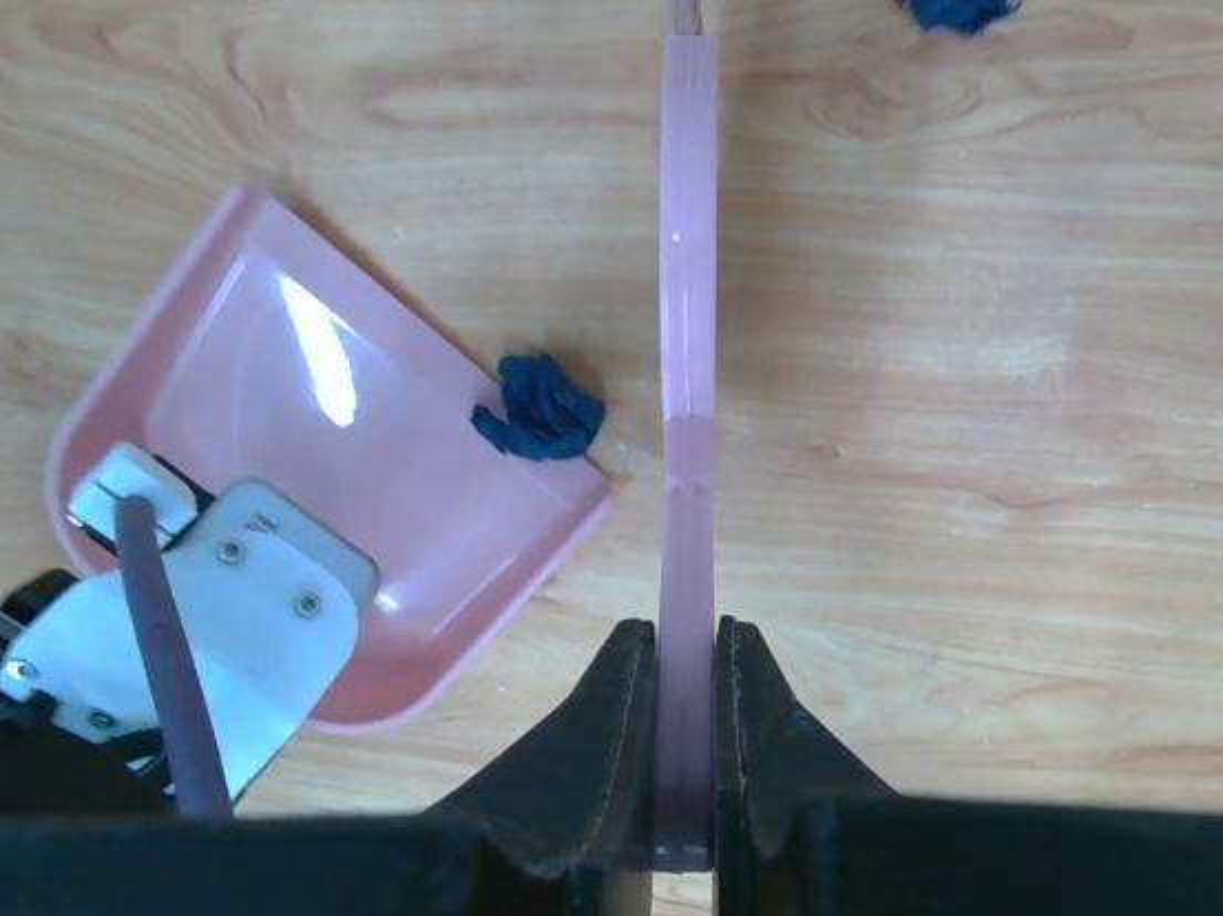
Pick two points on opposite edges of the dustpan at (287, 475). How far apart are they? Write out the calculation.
True size ≈ 15.5 cm
Edge pixels: (124, 340), (487, 640)
Size in the image = √((487 − 124)² + (640 − 340)²) = 471 px
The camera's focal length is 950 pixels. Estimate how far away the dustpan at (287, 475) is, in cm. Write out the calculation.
Depth = focal length × true size ÷ size in the image = 950 × 15.5 ÷ 471 = 31.3 cm
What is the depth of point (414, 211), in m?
0.285
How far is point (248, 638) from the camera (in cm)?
20.6
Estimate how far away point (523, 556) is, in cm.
32.6
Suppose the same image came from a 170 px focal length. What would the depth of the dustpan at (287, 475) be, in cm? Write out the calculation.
Depth = focal length × true size ÷ size in the image = 170 × 15.5 ÷ 471 = 5.6 cm
